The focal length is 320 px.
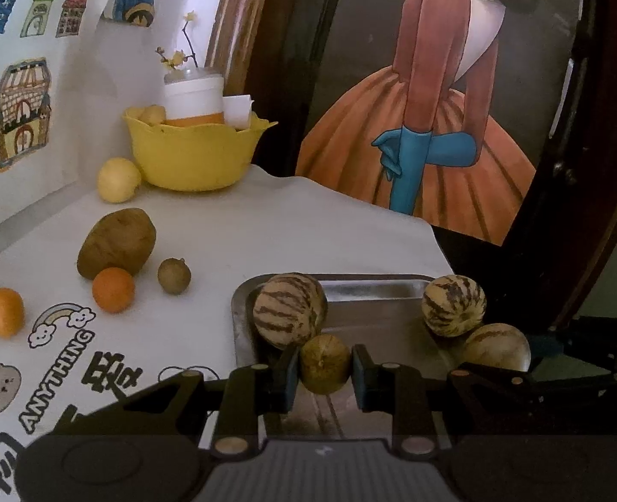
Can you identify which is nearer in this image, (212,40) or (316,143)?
(212,40)

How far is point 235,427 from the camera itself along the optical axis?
6.7cm

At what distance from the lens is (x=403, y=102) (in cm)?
65.0

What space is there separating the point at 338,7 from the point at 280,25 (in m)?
0.14

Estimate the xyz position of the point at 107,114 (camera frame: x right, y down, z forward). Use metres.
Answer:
(-0.273, -0.190, 0.339)

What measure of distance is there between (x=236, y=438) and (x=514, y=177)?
2.848 feet

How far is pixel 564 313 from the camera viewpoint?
0.61 meters

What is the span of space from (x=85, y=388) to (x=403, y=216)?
1.605ft

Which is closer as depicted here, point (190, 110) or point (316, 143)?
point (190, 110)

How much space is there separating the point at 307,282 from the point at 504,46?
2.532 ft

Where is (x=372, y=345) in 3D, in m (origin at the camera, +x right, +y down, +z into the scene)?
(0.048, 0.070, 0.227)

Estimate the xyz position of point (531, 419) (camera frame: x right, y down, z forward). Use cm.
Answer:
(5.4, 4.0, 5.5)

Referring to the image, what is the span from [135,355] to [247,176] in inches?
14.89

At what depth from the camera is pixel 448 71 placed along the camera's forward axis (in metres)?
0.60

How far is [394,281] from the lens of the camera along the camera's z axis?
0.947 feet

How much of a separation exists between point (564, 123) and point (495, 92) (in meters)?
0.23

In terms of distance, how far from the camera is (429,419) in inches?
2.68

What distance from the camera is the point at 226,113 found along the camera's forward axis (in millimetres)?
409

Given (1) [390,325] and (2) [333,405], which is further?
(1) [390,325]

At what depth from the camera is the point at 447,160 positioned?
27.45 inches

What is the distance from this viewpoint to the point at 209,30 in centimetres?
42.3

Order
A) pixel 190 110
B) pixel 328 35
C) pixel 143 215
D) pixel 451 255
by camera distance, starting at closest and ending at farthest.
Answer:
pixel 143 215, pixel 190 110, pixel 328 35, pixel 451 255

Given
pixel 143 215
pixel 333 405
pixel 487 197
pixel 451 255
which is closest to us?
pixel 333 405
